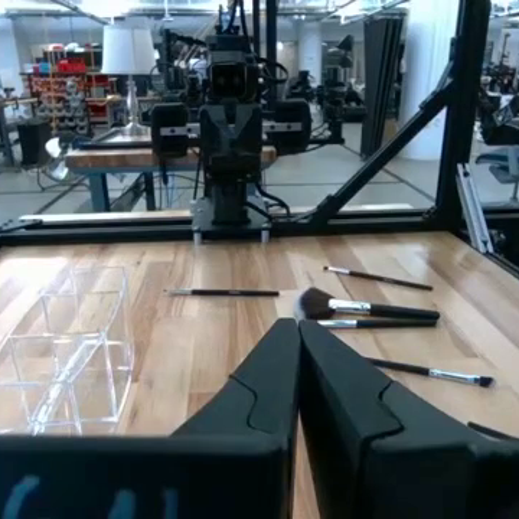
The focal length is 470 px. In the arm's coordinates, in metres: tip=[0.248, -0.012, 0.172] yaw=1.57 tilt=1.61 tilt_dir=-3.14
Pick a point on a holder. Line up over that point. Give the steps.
Holder: at (67, 362)
Spot straight below the gripper: below the picture
Error right in the picture ≈ -0.194 m
Error up in the picture ≈ 0.281 m
Picture right, in the arm's axes = (cos(yaw), sin(yaw)) = (cos(1.57), sin(1.57)) = (0.001, 1.000)
Picture up, in the arm's axes = (-sin(yaw), cos(yaw)) = (-1.000, 0.001)
Move = error right * picture right + error up * picture up = -0.194 * (0.001, 1.000) + 0.281 * (-1.000, 0.001) = (-0.281, -0.194) m
Goal = tip + move = (0.248, -0.012) + (-0.281, -0.194) = (-0.033, -0.206) m
Distance to move = sqrt((-0.281)^2 + (-0.194)^2) = 0.341 m
Lined up already (within 0.02 m)? 0.341 >= 0.02, so no
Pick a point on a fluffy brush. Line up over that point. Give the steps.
Fluffy brush: at (338, 304)
Spot straight below the gripper: below the picture
Error right in the picture ≈ 0.068 m
Error up in the picture ≈ 0.372 m
Picture right, in the arm's axes = (cos(yaw), sin(yaw)) = (cos(1.57), sin(1.57)) = (0.001, 1.000)
Picture up, in the arm's axes = (-sin(yaw), cos(yaw)) = (-1.000, 0.001)
Move = error right * picture right + error up * picture up = 0.068 * (0.001, 1.000) + 0.372 * (-1.000, 0.001) = (-0.372, 0.068) m
Goal = tip + move = (0.248, -0.012) + (-0.372, 0.068) = (-0.124, 0.056) m
Distance to move = sqrt((-0.372)^2 + 0.068^2) = 0.378 m
Lined up already (within 0.02 m)? 0.378 >= 0.02, so no
